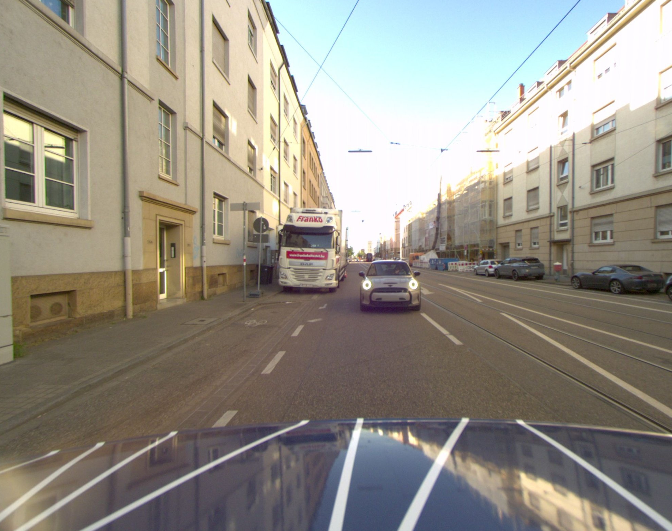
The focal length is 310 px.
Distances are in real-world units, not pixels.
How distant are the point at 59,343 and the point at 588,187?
25.1 meters

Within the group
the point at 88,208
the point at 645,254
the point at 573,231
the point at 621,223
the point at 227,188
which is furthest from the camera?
the point at 573,231

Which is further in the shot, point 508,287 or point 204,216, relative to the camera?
point 508,287

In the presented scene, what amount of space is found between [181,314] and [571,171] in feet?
80.0

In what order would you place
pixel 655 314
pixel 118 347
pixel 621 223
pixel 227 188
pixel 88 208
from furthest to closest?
1. pixel 621 223
2. pixel 227 188
3. pixel 655 314
4. pixel 88 208
5. pixel 118 347

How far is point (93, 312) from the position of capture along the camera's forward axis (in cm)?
656

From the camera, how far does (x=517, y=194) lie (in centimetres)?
2685

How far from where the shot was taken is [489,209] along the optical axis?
3051 centimetres

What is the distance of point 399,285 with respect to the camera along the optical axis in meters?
8.39

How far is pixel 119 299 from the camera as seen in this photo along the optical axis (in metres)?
7.23

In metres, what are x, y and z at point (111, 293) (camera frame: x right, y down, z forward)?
(-4.73, 0.61, 7.05)

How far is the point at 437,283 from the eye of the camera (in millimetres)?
18436

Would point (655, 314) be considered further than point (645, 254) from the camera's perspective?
No

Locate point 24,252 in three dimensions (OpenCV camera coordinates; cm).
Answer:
(-487, -21, 532)

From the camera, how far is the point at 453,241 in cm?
4191

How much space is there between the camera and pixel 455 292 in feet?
44.0

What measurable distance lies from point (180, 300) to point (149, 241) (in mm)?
2303

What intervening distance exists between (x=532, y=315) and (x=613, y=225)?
14263mm

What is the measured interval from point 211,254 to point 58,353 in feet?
21.4

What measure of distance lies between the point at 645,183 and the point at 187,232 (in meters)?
21.0

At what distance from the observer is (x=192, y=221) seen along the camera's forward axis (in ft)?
34.2

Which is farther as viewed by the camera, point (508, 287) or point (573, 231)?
point (573, 231)

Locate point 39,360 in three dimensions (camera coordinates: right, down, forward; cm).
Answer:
(-443, 143, 509)
